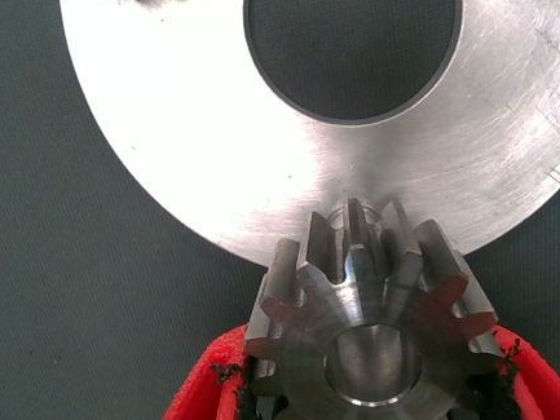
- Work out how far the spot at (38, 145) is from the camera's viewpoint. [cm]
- 14.1 cm.
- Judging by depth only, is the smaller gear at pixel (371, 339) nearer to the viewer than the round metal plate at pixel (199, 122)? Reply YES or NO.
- YES.
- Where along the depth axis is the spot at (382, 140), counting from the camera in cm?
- 12.2 cm.
